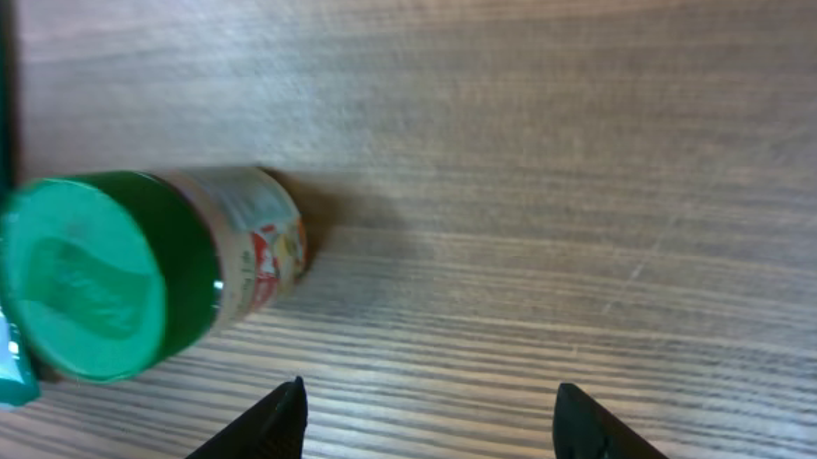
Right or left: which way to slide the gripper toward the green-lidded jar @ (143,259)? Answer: left
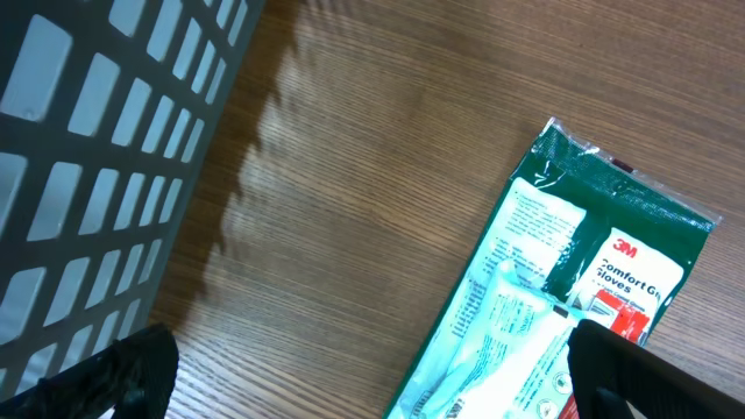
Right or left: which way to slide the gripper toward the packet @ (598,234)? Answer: right
